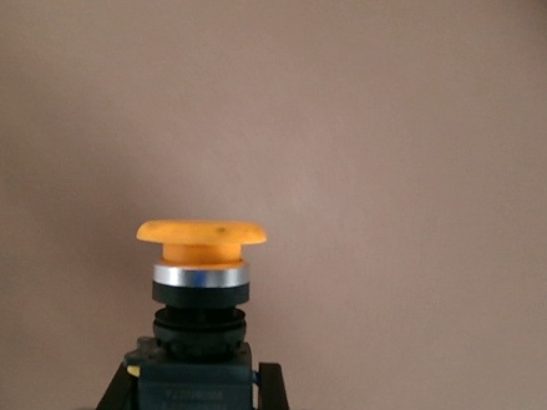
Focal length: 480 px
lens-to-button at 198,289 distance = 13.8 cm.
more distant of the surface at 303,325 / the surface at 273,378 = The surface at 303,325.
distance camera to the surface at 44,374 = 38.4 cm.
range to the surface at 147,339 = 14.9 cm.
